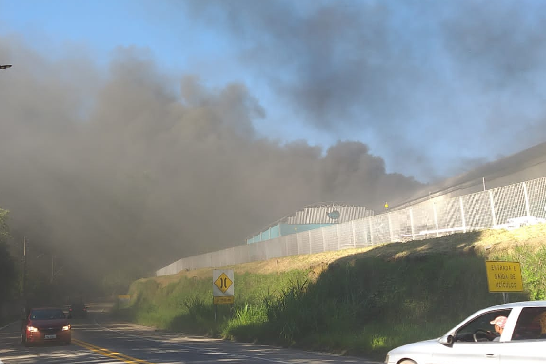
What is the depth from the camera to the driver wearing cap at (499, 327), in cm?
700.0
